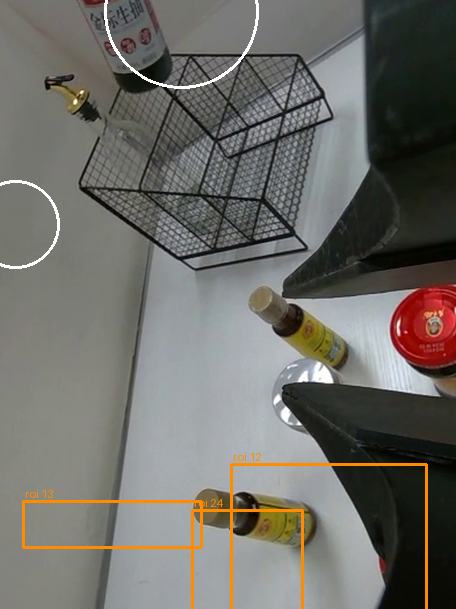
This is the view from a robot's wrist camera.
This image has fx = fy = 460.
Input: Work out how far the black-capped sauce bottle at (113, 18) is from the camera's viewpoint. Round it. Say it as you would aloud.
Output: sixteen inches
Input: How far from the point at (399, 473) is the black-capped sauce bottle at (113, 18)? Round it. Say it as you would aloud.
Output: nineteen inches
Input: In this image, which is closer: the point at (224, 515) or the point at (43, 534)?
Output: the point at (224, 515)
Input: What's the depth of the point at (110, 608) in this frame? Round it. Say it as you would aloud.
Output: twenty-two inches
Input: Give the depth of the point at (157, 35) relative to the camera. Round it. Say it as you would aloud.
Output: eighteen inches
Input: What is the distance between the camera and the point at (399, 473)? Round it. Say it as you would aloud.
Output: two inches
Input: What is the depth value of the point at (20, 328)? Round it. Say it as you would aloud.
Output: twenty-six inches
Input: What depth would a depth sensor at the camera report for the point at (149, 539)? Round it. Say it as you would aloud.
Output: twenty-three inches
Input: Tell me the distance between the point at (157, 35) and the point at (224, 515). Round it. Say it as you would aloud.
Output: eighteen inches
